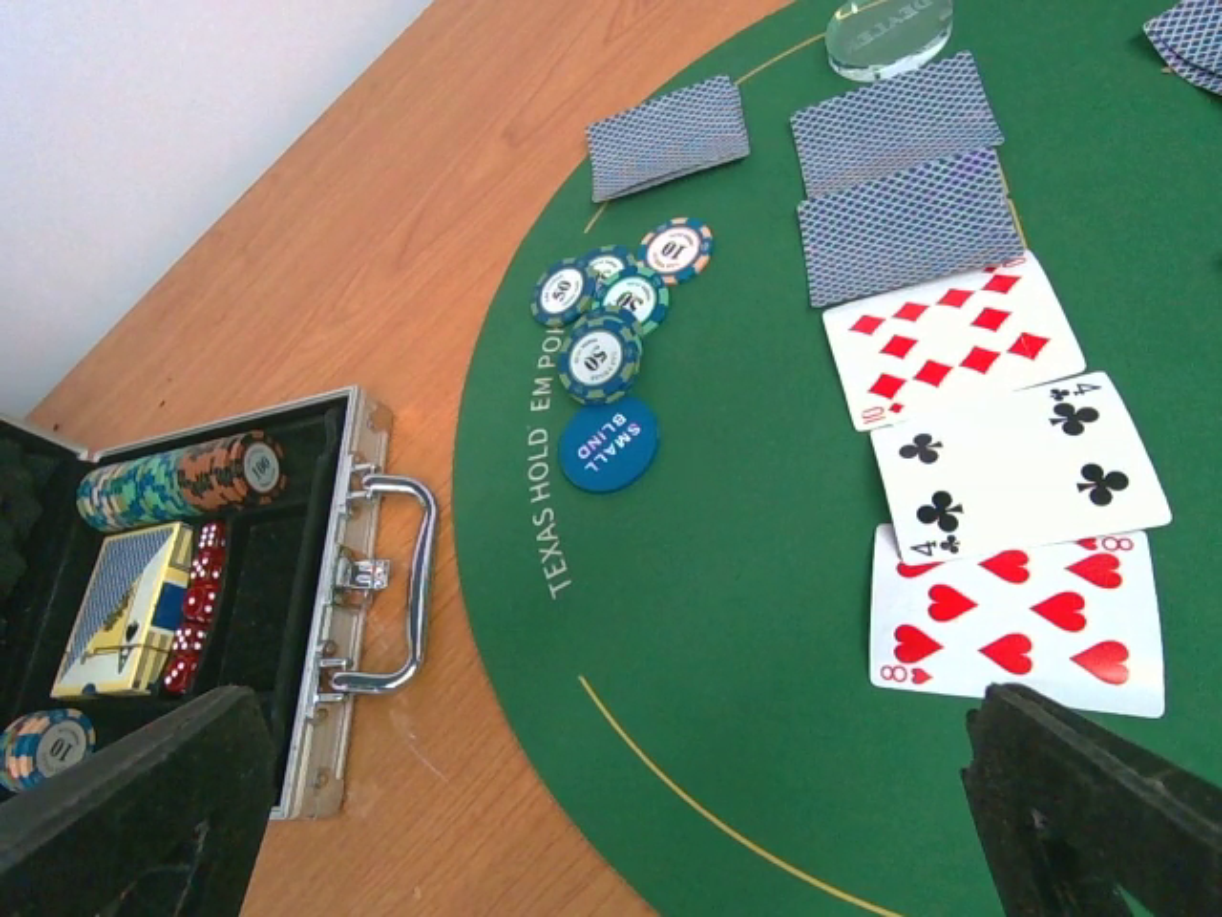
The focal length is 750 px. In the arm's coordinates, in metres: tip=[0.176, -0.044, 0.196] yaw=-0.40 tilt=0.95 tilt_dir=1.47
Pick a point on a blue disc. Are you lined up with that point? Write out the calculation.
Blue disc: pixel (608, 444)
Spot straight below the gripper: (828, 792)
Offset right in the image ~ -0.079 m
Offset up in the image ~ 0.148 m
Image right, in the arm's axes = (cos(yaw), sin(yaw)) = (cos(-0.40), sin(-0.40)) = (0.921, -0.389)
Image up, in the arm's axes = (-sin(yaw), cos(yaw)) = (0.389, 0.921)
Move = offset right * image right + offset up * image up = -0.079 * (0.921, -0.389) + 0.148 * (0.389, 0.921) = (-0.015, 0.167) m
Target = tip + move = (0.176, -0.044) + (-0.015, 0.167) = (0.161, 0.123) m
Length of the move = sqrt((-0.015)**2 + 0.167**2) = 0.168 m
Lined up (within 0.02 m)? 0.168 >= 0.02, so no
